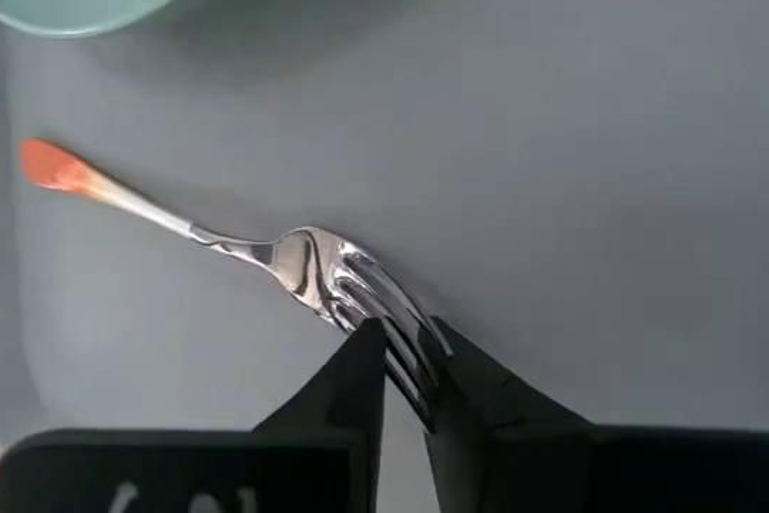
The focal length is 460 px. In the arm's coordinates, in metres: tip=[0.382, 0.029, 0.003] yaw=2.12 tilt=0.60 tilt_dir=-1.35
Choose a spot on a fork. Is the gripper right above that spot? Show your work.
Fork: at (276, 257)
Spot straight below the gripper: (407, 331)
Error right in the image ≈ -0.037 m
Error up in the image ≈ 0.016 m
Image right, in the arm's axes = (cos(yaw), sin(yaw)) = (cos(2.12), sin(2.12)) = (-0.522, 0.853)
Image up, in the arm's axes = (-sin(yaw), cos(yaw)) = (-0.853, -0.522)
Move = error right × image right + error up × image up = -0.037 × (-0.522, 0.853) + 0.016 × (-0.853, -0.522) = (0.006, -0.040) m
Target = tip + move = (0.382, 0.029) + (0.006, -0.040) = (0.388, -0.011) m
Distance to move = √(0.006² + (-0.040)²) = 0.040 m
Lined up (within 0.02 m)? 0.040 ≥ 0.02, so no
